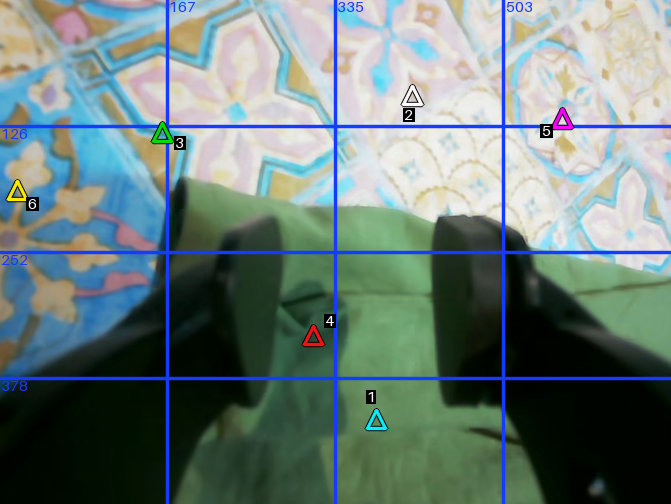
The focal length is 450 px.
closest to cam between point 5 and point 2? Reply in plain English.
Of point 5 and point 2, the lower depth value goes to point 2.
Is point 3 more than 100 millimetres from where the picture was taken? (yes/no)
yes
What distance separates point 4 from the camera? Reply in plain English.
The distance between the camera and point 4 comes out to 165 millimetres.
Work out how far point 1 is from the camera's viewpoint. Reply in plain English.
By my estimate, point 1 is 166 millimetres from the camera.
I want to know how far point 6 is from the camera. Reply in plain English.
Point 6 has a depth from the camera of 158 millimetres.
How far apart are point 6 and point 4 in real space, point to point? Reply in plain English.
Going straight from point 6 to point 4 covers 111 millimetres.
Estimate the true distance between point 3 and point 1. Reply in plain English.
From point 3 to point 1 it is 136 millimetres.
